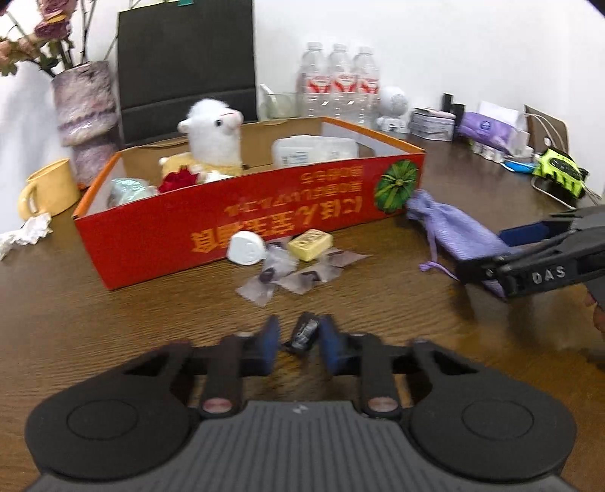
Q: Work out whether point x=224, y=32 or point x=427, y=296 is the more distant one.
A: Point x=224, y=32.
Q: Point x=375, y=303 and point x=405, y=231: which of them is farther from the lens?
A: Point x=405, y=231.
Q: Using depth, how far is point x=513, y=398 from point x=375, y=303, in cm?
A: 14.2 centimetres.
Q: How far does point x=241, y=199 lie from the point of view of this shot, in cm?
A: 20.7 centimetres.
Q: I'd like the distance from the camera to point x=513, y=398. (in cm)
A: 4.9 centimetres.
